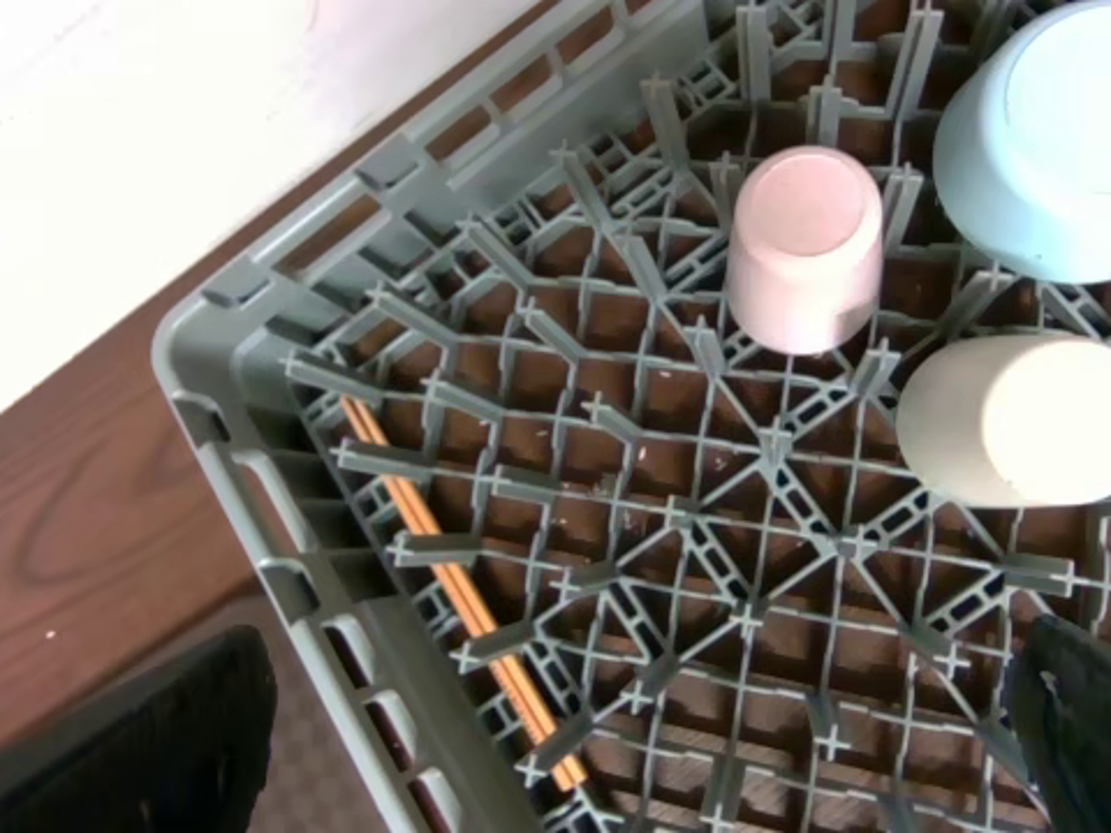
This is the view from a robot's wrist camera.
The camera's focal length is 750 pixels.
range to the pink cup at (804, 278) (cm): 29.6
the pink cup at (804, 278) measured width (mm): 60
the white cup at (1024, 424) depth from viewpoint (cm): 25.2
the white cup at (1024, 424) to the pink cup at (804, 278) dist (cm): 9.7
